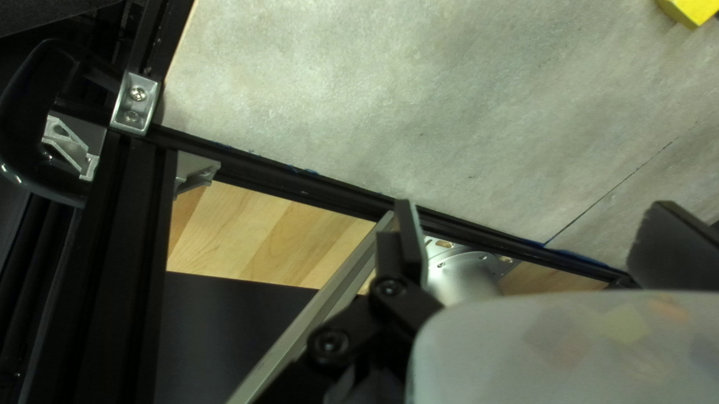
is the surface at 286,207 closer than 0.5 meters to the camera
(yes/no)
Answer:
Yes.
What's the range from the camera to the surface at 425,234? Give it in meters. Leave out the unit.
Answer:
0.418
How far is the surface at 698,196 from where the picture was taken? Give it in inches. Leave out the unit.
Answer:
21.6
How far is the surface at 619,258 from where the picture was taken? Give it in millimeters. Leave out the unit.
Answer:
633
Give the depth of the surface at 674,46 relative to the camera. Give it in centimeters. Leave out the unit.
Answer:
33.7
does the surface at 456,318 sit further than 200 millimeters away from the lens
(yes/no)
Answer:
No.
